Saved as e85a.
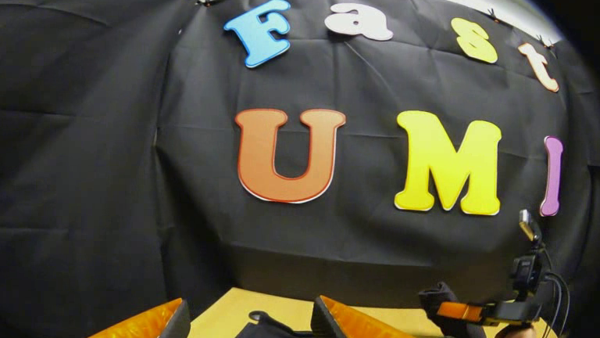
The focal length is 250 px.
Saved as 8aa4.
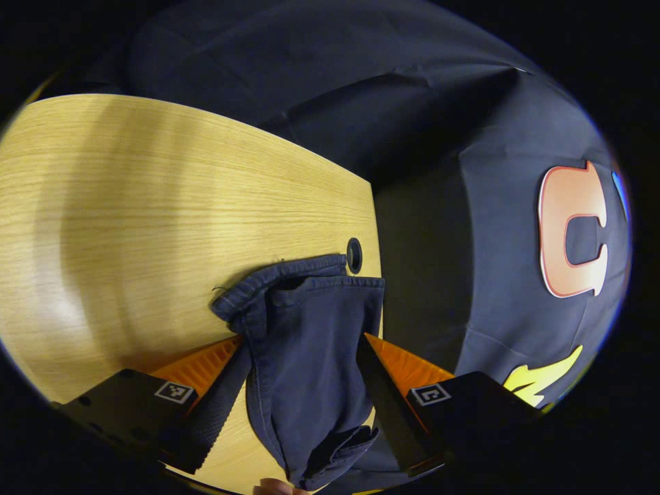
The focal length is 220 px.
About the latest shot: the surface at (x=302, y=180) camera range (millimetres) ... 218
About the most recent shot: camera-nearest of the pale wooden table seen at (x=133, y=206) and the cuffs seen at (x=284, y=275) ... pale wooden table
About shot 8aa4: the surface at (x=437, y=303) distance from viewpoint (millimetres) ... 363
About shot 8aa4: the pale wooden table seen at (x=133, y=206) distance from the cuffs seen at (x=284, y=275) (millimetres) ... 121
